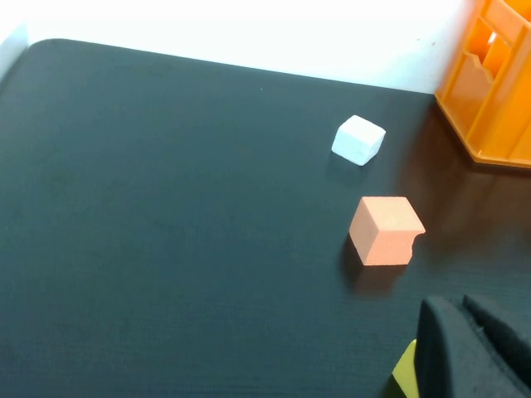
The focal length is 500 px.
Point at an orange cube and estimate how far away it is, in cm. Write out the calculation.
Location: (386, 225)
Edges: (349, 230), (425, 230)
Apparent size = 425 - 349 = 76 px
Actual size ~ 5.9 cm
Distance = focal length * actual size / apparent size = 500 * 5.9 / 76 = 38.8 cm
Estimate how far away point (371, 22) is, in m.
0.577
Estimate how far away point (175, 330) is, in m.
0.306
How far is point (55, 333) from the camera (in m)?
0.291
